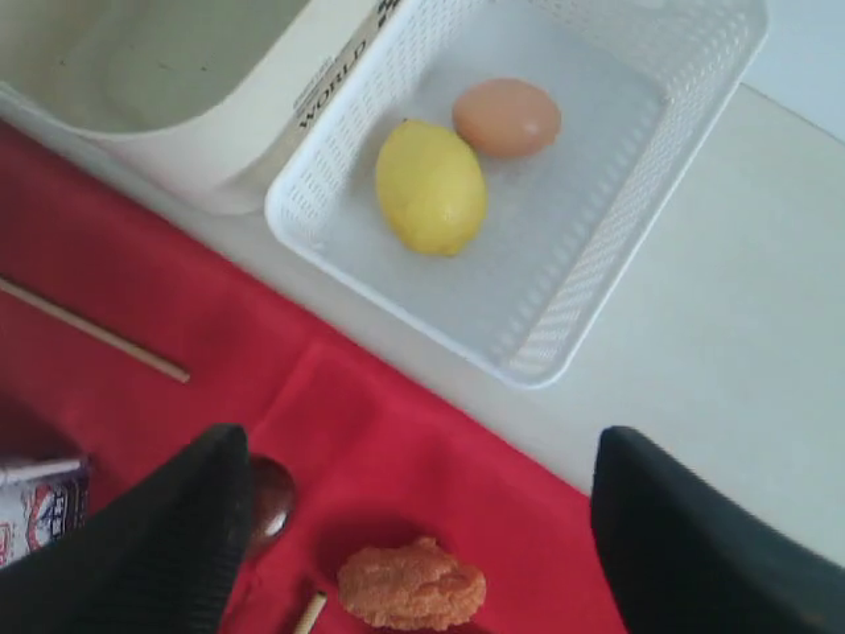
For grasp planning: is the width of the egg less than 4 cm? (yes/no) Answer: No
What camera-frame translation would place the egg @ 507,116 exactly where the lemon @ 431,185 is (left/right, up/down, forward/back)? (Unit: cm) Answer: 4 cm left, then 4 cm down, then 2 cm back
